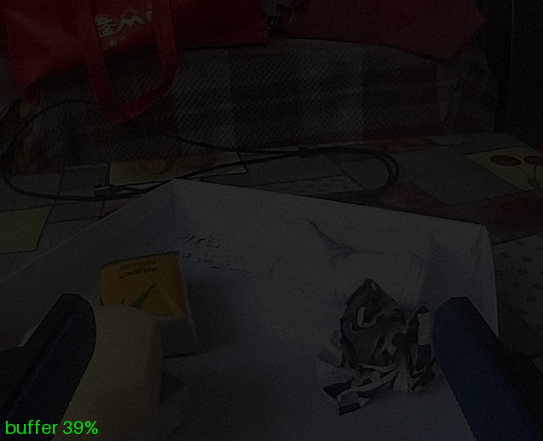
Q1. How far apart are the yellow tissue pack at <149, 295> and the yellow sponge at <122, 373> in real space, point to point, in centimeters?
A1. 8.9 centimetres

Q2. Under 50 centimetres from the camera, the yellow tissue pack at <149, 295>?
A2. yes

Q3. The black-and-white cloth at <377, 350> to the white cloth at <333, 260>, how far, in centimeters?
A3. 5.6 centimetres

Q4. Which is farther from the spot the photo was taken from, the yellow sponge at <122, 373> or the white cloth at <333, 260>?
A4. the white cloth

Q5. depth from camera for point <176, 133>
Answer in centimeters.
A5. 67.4 centimetres

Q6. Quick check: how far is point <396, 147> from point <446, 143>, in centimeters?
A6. 7.3 centimetres

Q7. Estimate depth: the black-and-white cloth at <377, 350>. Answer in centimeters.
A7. 21.2 centimetres

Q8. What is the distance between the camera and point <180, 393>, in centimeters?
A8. 19.5 centimetres

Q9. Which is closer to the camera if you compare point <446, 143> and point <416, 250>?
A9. point <416, 250>

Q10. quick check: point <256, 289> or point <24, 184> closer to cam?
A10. point <256, 289>

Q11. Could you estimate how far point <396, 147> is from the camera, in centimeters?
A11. 60.1 centimetres

